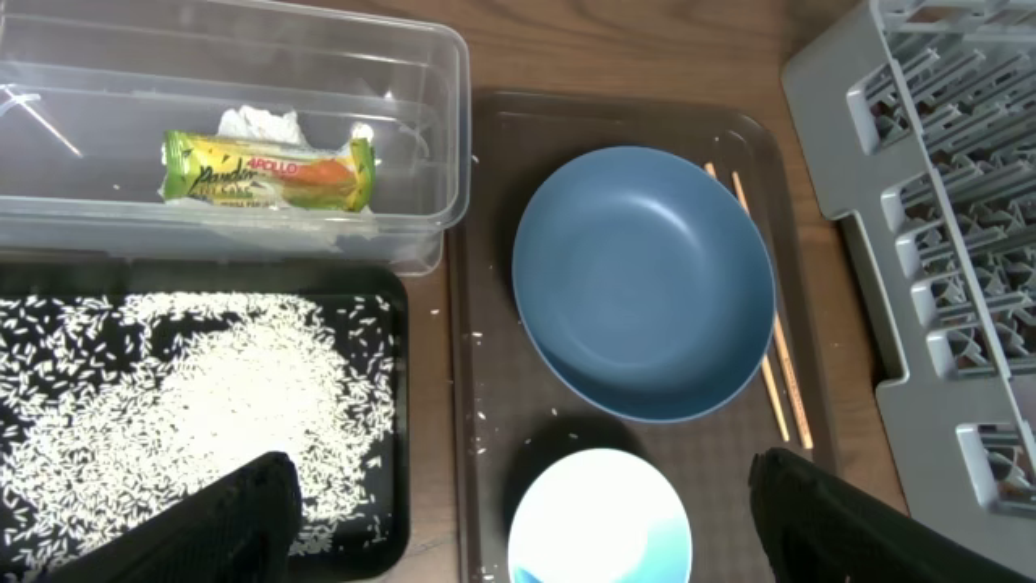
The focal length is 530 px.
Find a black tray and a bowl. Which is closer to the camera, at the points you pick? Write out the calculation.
Black tray: at (318, 280), depth: about 35.6 cm
Bowl: at (641, 276), depth: about 41.8 cm
Compare the depths: 35.6 < 41.8
Closer: black tray
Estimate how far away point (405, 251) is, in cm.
35.1
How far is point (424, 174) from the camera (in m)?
0.397
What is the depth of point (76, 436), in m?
0.310
